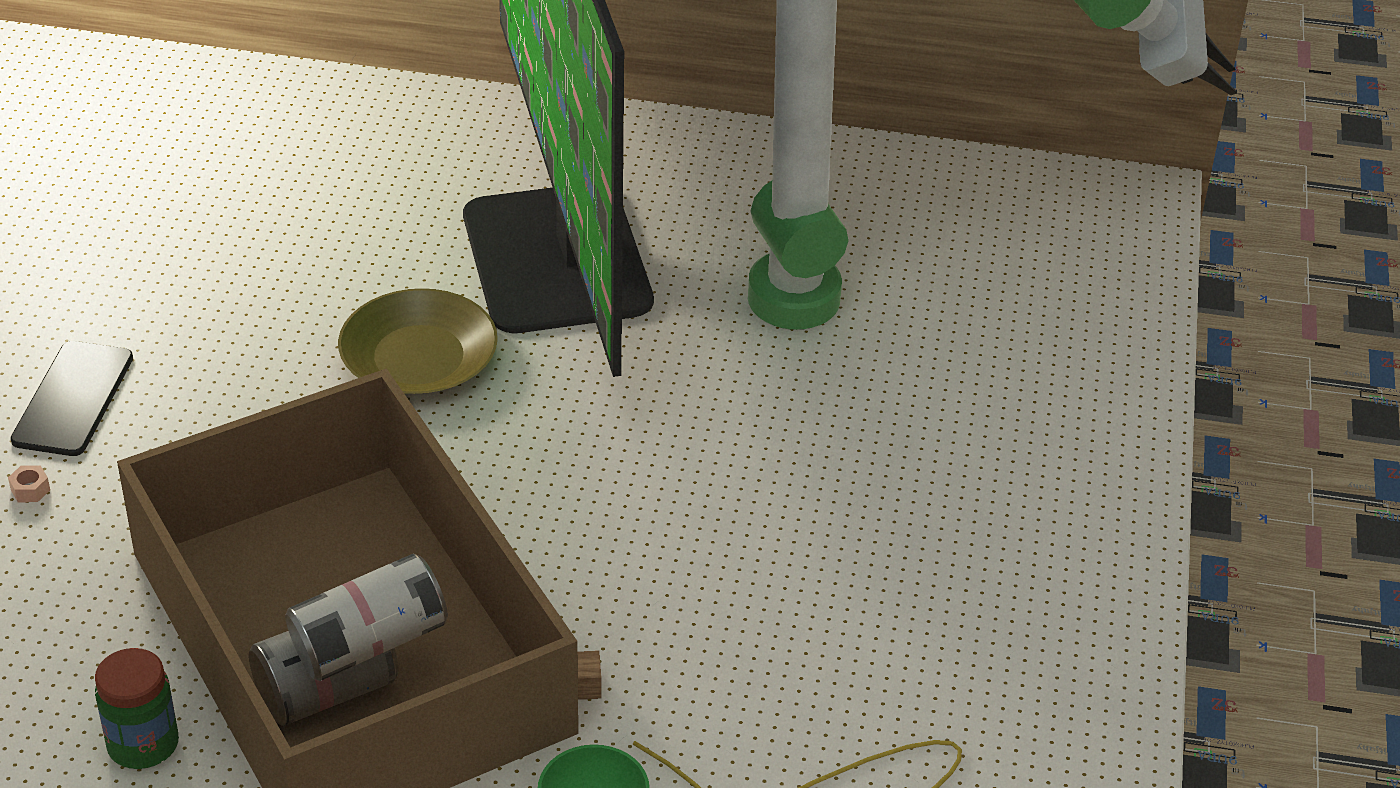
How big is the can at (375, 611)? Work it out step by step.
True span ≈ 12.8 cm
Endpoints: (295, 648), (438, 584)
Apparent span = √((438 - 295)² + (648 - 584)²) = 157 px
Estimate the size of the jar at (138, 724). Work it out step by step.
True span ≈ 10.5 cm
Endpoints: (124, 649), (147, 767)
Apparent span = √((147 - 124)² + (767 - 649)²) = 120 px
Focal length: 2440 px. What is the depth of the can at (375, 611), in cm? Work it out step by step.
Distance = focal length × true span / apparent span = 2440 × 12.8 / 157 = 198.9 cm
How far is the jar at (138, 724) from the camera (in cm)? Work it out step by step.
Distance = focal length × true span / apparent span = 2440 × 10.5 / 120 = 213.5 cm
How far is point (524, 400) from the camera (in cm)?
240.5
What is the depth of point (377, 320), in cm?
246.6
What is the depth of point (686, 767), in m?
2.075
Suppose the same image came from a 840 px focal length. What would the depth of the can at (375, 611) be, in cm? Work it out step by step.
Distance = focal length × true span / apparent span = 840 × 12.8 / 157 = 68.5 cm
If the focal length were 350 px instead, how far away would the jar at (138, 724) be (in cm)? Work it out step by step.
Distance = focal length × true span / apparent span = 350 × 10.5 / 120 = 30.6 cm
